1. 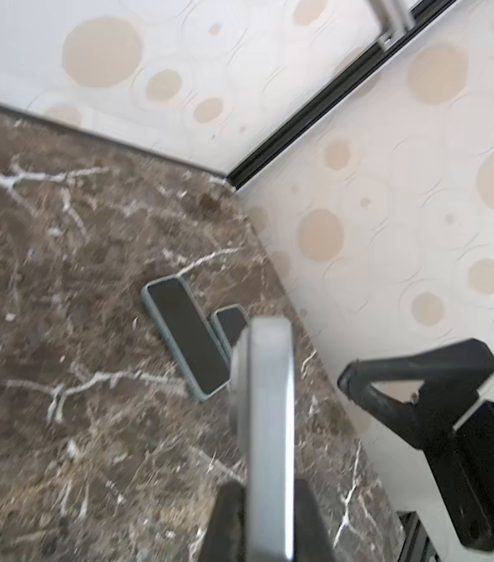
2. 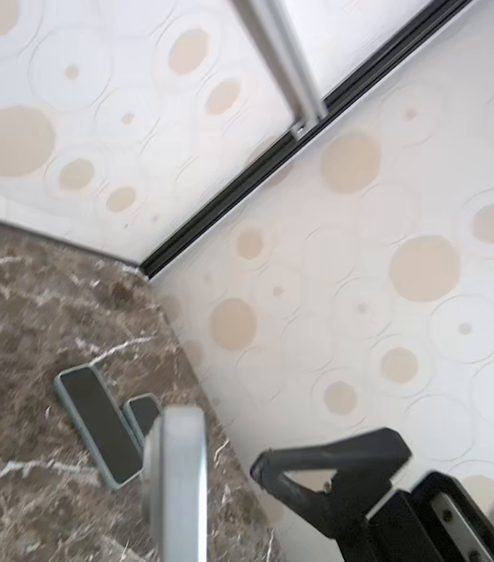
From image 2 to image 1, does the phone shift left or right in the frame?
Right.
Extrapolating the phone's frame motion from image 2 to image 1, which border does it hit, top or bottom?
Top.
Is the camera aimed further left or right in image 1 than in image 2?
Left.
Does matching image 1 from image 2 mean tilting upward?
No.
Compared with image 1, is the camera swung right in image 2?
Yes.
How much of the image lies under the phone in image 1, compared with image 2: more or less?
More.
